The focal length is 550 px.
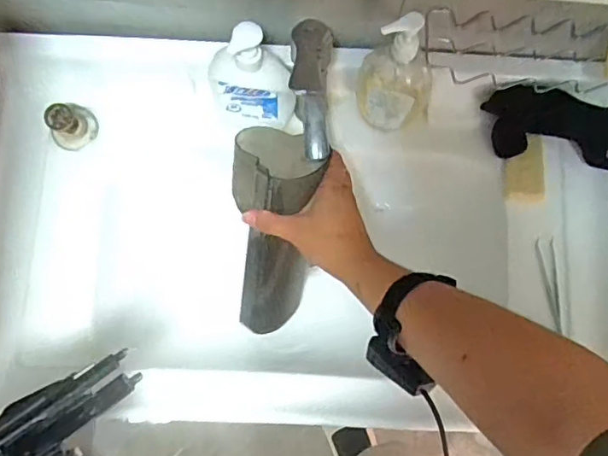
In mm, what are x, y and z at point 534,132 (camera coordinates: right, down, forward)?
(325, -134, 765)

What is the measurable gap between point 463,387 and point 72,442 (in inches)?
49.44

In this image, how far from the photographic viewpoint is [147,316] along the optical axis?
30.02 inches

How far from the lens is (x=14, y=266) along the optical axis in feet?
2.36

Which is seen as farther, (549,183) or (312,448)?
(312,448)

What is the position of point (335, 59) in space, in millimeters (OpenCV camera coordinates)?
(41, -218, 715)

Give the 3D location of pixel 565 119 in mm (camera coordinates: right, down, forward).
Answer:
(362, -151, 750)

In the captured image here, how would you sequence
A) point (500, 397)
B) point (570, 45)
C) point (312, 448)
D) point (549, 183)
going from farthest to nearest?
point (312, 448), point (549, 183), point (570, 45), point (500, 397)

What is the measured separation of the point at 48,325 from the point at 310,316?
343 millimetres

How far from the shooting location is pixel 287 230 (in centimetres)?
59.1

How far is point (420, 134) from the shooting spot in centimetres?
77.3

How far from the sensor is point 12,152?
0.73 m

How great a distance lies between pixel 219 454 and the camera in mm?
1431

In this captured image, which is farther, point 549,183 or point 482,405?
point 549,183

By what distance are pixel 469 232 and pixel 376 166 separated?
0.17 m

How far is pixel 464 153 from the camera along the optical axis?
75.3cm

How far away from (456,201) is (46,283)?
56.0cm

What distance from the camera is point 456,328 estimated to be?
417 millimetres

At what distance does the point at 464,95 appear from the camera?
74.0cm

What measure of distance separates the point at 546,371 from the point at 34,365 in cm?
61.6

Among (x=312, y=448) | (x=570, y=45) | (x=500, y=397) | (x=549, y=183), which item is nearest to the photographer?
(x=500, y=397)

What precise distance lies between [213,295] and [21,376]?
25.5 cm

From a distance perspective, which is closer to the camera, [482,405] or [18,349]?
[482,405]
